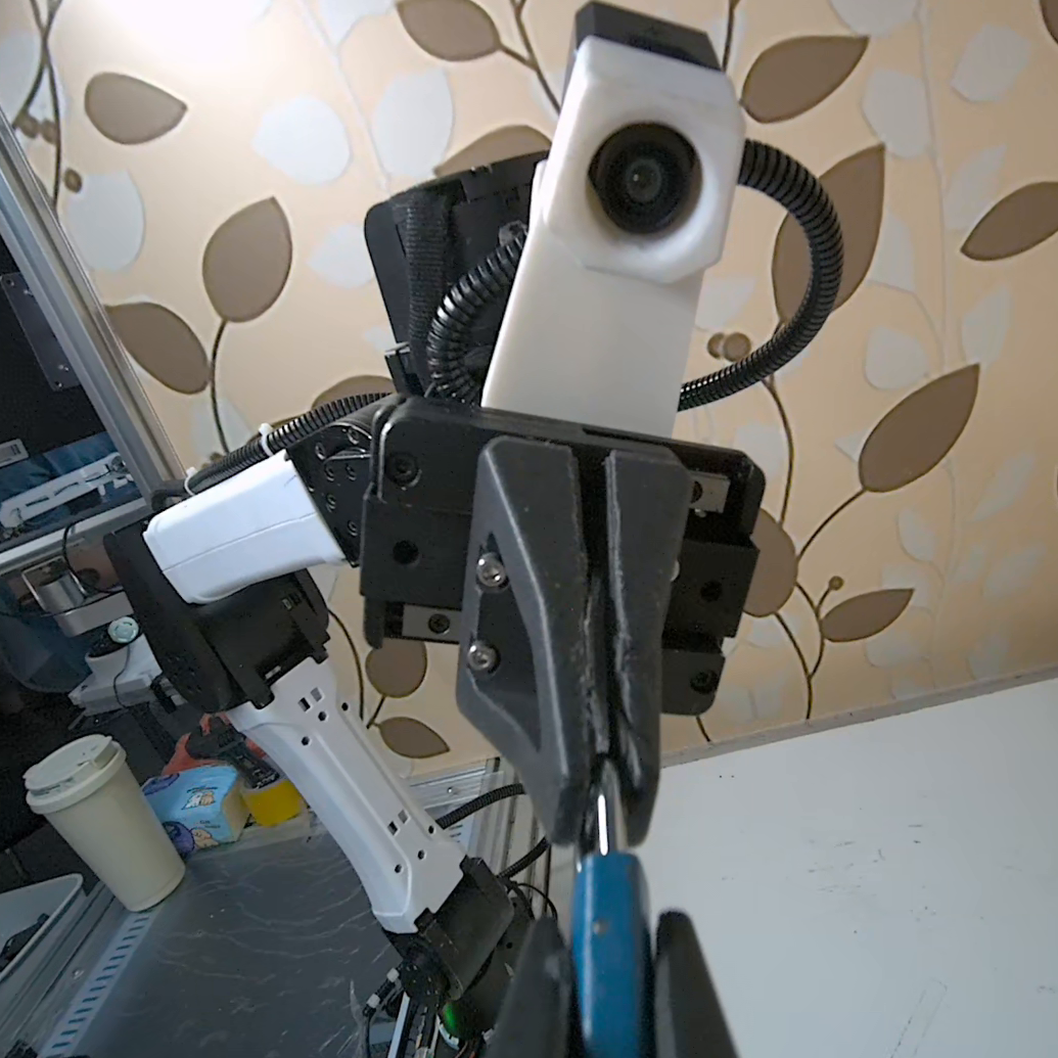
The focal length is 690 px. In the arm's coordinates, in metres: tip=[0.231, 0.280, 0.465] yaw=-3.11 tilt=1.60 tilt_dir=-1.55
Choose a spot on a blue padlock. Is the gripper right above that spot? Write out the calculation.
Blue padlock: pixel (606, 963)
Going straight down, the gripper lands at: (607, 954)
Gap right in the picture: about 0.002 m
Gap up in the picture: about -0.010 m
Picture right, in the arm's axes = (cos(yaw), sin(yaw)) = (cos(-3.11), sin(-3.11)) = (-1.000, -0.032)
Picture up, in the arm's axes = (-sin(yaw), cos(yaw)) = (0.032, -1.000)
Move = gap right * picture right + gap up * picture up = 0.002 * (-1.000, -0.032) + (-0.010) * (0.032, -1.000) = (-0.002, 0.010) m
Target = tip + move = (0.231, 0.280) + (-0.002, 0.010) = (0.229, 0.290) m
Length of the move = sqrt((-0.002)^2 + 0.010^2) = 0.010 m
Lined up (within 0.02 m)? 0.010 < 0.02, so yes
